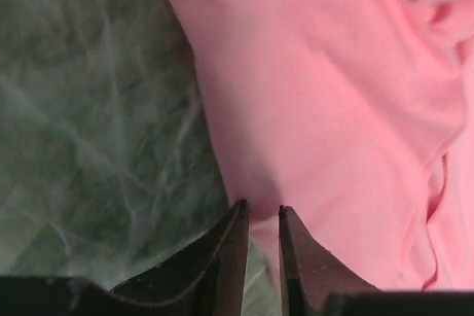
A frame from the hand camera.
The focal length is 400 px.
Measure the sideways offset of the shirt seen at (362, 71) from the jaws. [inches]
1.4in right
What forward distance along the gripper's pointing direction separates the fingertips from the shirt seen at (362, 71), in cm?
4.1cm
